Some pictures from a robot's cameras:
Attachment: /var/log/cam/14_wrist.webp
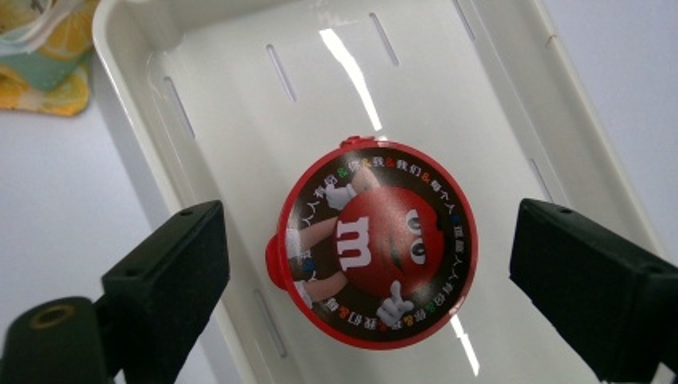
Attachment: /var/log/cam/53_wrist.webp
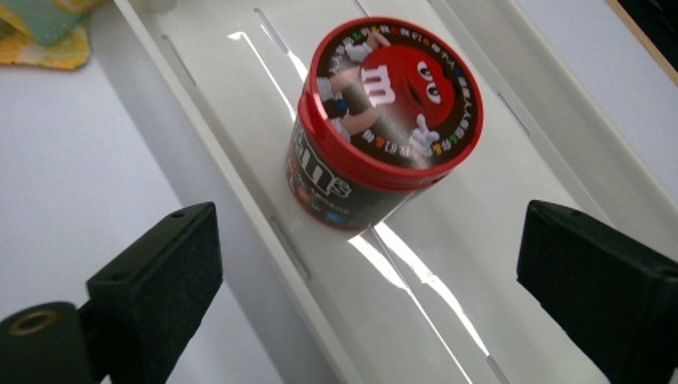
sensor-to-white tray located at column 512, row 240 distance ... 20 centimetres
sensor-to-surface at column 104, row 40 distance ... 18 centimetres
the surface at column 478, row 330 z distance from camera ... 18 centimetres
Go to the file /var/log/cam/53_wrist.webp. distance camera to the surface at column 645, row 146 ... 26 centimetres
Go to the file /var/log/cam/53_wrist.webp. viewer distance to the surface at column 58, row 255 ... 14 centimetres
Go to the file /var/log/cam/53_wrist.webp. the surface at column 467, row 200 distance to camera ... 20 centimetres
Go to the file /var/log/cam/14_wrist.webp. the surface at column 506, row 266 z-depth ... 19 centimetres
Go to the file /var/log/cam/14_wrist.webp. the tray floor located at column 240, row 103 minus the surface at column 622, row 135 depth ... -5 centimetres
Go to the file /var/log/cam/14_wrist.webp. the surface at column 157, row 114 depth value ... 17 centimetres
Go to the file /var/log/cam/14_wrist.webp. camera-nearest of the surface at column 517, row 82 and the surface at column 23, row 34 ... The surface at column 23, row 34
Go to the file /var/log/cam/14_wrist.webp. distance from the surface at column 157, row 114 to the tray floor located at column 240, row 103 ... 4 centimetres
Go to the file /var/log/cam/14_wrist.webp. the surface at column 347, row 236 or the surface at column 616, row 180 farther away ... The surface at column 616, row 180
